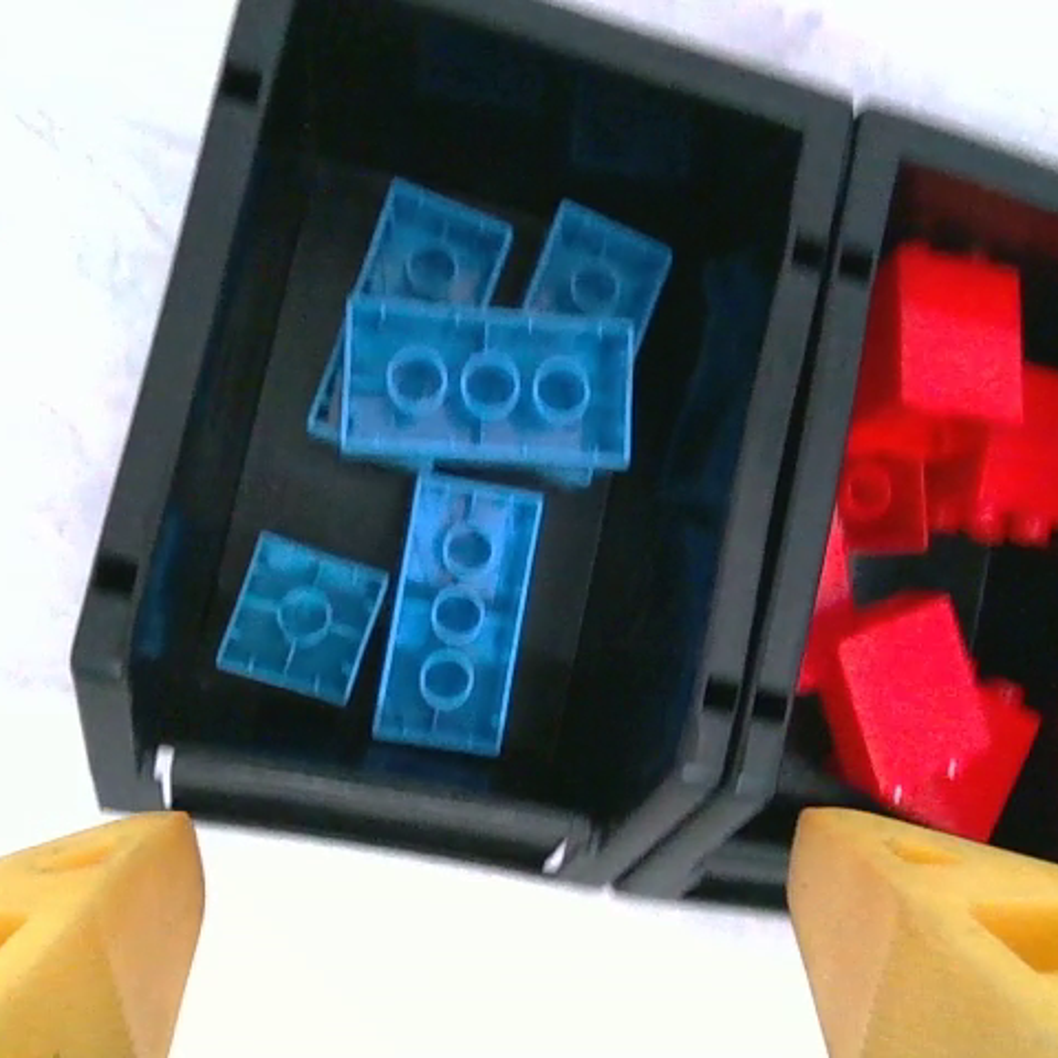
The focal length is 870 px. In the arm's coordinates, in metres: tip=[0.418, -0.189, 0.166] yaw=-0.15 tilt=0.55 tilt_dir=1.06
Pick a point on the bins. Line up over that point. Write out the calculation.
Bins: pixel (821, 380)
Spot straight below the gripper: (389, 706)
Offset right in the image ≈ 0.081 m
Offset up in the image ≈ 0.069 m
Image right, in the arm's axes = (cos(yaw), sin(yaw)) = (cos(-0.15), sin(-0.15)) = (0.989, -0.149)
Image up, in the arm's axes = (-sin(yaw), cos(yaw)) = (0.149, 0.989)
Move = offset right · image right + offset up · image up = 0.081 · (0.989, -0.149) + 0.069 · (0.149, 0.989) = (0.090, 0.056) m
Target = tip + move = (0.418, -0.189) + (0.090, 0.056) = (0.508, -0.133) m
Distance to move = √(0.090² + 0.056²) = 0.106 m
Lined up before the move (within 0.02 m)? 0.106 ≥ 0.02, so no
